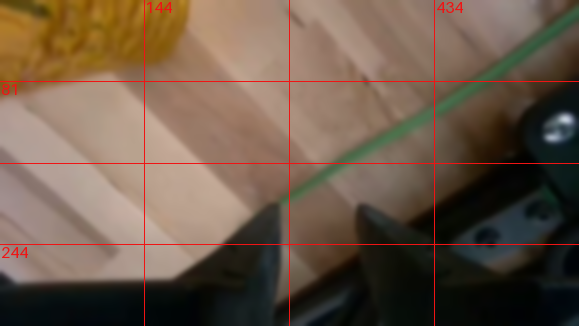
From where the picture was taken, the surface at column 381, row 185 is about 14.2cm away.
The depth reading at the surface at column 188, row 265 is 18.3cm.
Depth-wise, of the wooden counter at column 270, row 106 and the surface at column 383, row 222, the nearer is the surface at column 383, row 222.
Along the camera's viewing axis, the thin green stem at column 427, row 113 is 12.7cm out.
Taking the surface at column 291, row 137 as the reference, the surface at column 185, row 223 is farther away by 3.0cm.
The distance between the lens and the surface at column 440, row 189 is 13.8cm.
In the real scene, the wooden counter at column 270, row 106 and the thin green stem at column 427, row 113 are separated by 7.0cm, point to point.
